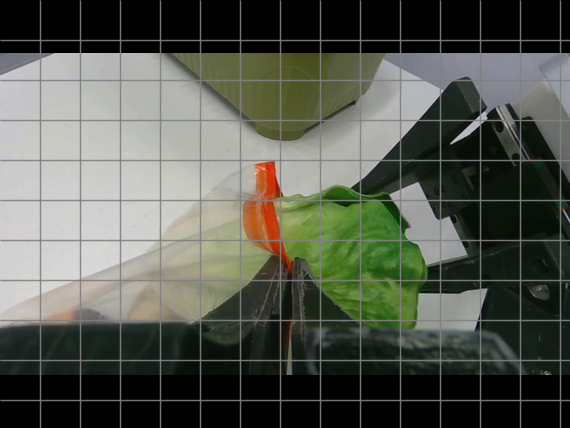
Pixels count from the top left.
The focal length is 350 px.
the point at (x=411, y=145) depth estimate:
21.1 cm.
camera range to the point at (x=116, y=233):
38.7 cm.
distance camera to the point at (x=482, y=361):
3.0 cm.
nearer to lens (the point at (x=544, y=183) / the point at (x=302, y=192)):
The point at (x=544, y=183).
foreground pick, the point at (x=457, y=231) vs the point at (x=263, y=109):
The point at (x=457, y=231).
